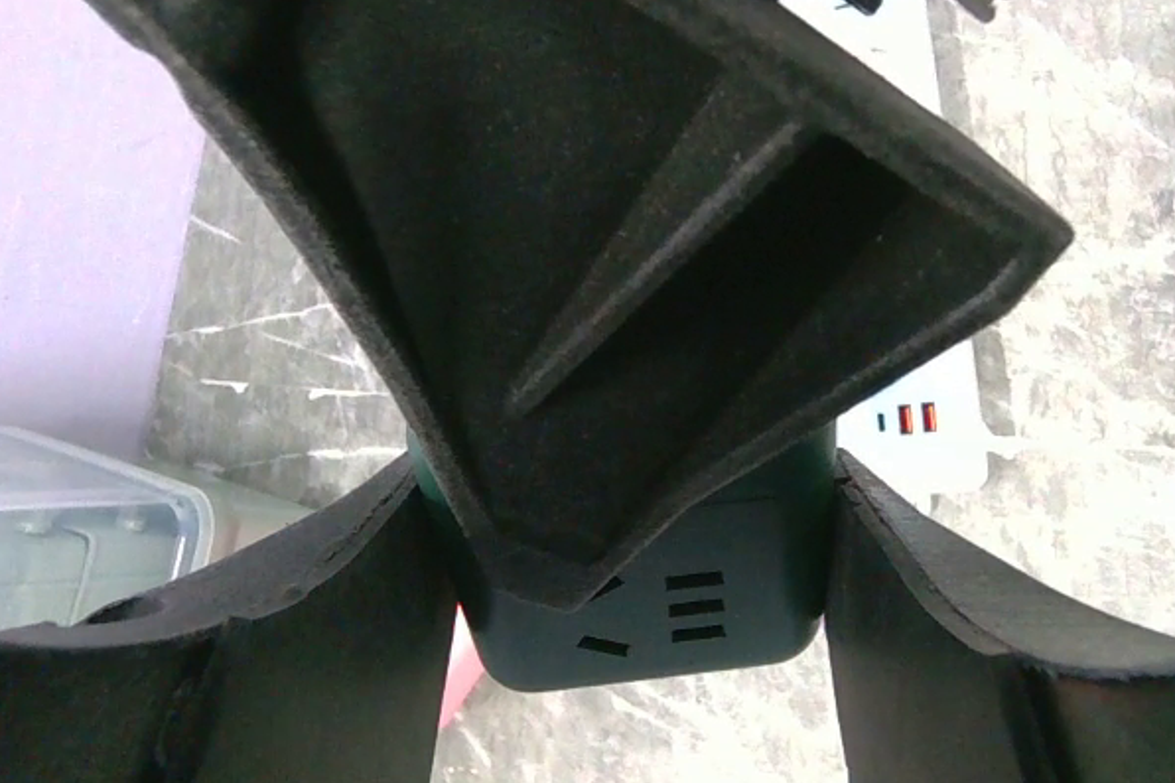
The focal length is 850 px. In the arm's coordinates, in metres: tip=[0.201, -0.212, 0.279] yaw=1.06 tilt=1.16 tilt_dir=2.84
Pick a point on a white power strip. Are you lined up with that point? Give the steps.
White power strip: pixel (929, 458)
Where the gripper would land, going straight down: (926, 513)
Error right in the image ≈ 0.006 m
Error up in the image ≈ 0.023 m
Image right, in the arm's axes = (cos(yaw), sin(yaw)) = (cos(1.06), sin(1.06)) = (0.489, 0.872)
Image up, in the arm's axes = (-sin(yaw), cos(yaw)) = (-0.872, 0.489)
Move = error right * image right + error up * image up = 0.006 * (0.489, 0.872) + 0.023 * (-0.872, 0.489) = (-0.017, 0.016) m
Goal = tip + move = (0.201, -0.212) + (-0.017, 0.016) = (0.184, -0.196) m
Distance to move = sqrt((-0.017)^2 + 0.016^2) = 0.023 m
Lined up (within 0.02 m)? 0.023 >= 0.02, so no
